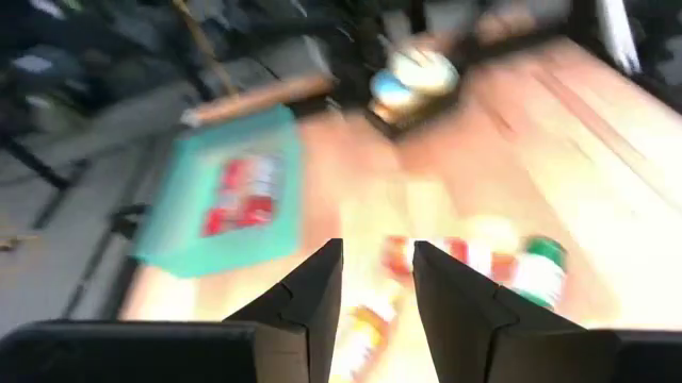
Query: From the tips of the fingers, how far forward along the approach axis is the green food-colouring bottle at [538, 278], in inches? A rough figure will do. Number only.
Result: 6
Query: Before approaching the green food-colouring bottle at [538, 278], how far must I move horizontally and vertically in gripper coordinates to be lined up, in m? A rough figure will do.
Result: right 0.15, down 0.11
